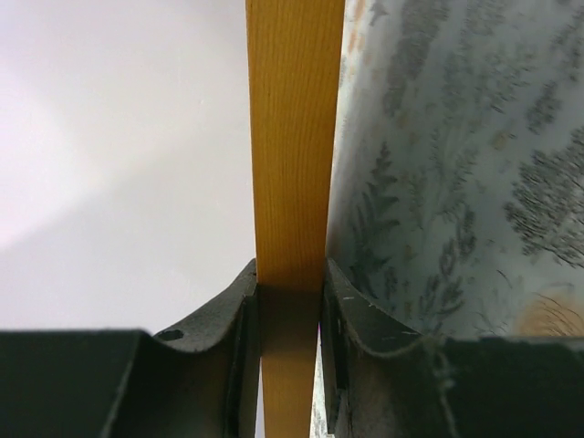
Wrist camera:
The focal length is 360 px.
camera range to pixel x=296, y=351: 132 mm
depth to pixel x=481, y=17: 210 mm
pixel x=186, y=337 distance from viewpoint: 71 mm
pixel x=391, y=134 distance from lens: 317 mm
distance pixel x=481, y=17 to pixel x=186, y=337: 239 mm
